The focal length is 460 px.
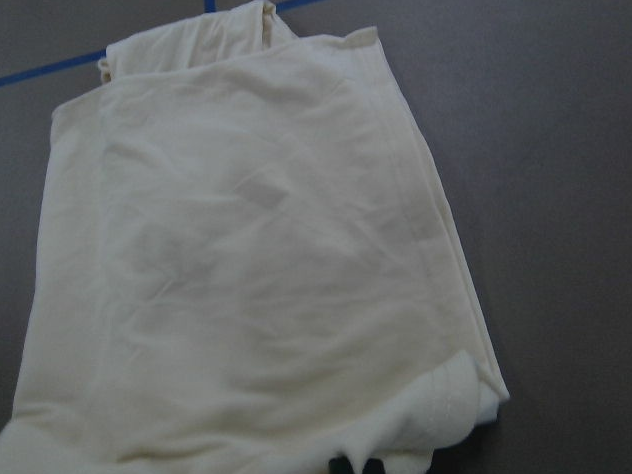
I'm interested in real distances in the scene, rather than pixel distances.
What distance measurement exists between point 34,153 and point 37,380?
0.189 m

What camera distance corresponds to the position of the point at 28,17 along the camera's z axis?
0.443 metres

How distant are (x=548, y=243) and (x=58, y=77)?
1.372 feet

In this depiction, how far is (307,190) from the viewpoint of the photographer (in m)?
0.325

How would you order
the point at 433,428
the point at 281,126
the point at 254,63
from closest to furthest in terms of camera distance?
the point at 433,428
the point at 281,126
the point at 254,63

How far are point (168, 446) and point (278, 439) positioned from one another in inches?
2.52

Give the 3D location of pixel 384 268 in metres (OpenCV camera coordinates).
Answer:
(0.044, 0.020, 0.297)

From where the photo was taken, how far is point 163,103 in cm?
36.8

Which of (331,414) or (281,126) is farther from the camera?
(281,126)

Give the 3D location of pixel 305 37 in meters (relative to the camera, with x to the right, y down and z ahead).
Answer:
(-0.009, -0.163, 0.378)

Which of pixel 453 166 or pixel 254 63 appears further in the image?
pixel 254 63

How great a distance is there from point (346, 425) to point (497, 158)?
0.198 meters

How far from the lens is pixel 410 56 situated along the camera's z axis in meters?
0.352

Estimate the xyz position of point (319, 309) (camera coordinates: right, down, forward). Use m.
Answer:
(0.002, 0.046, 0.294)

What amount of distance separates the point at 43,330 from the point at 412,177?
0.274 metres

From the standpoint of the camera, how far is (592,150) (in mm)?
302

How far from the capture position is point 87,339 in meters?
0.308

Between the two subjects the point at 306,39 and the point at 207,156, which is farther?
the point at 306,39

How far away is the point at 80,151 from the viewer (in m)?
0.368

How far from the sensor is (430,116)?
0.332 meters

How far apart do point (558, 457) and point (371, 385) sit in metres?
0.105

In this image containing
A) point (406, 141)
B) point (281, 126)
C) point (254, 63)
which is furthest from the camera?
point (254, 63)

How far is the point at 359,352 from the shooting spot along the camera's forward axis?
282 mm
